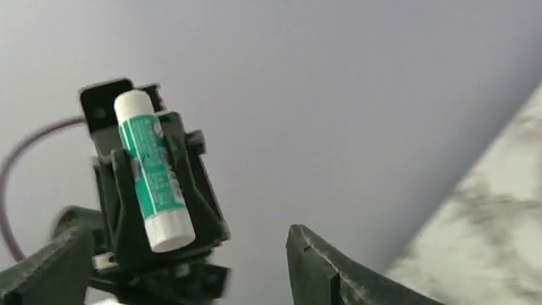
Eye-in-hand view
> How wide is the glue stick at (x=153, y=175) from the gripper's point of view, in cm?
1.6 cm wide.
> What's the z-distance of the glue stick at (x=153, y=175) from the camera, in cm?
Maybe 18.7 cm.
